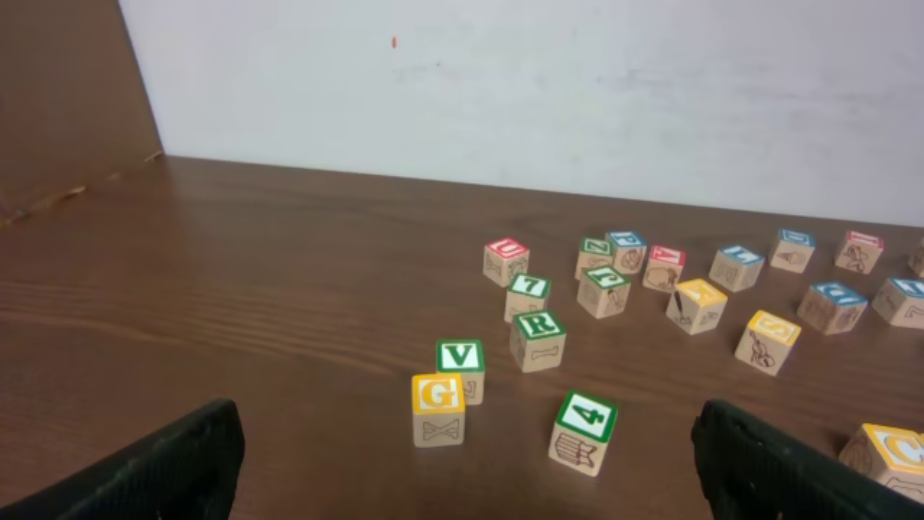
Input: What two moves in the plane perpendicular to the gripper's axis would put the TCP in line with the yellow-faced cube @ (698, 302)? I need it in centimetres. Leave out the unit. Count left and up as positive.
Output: -18.2, -11.8
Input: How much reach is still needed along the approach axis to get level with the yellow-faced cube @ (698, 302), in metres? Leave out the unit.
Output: 0.243
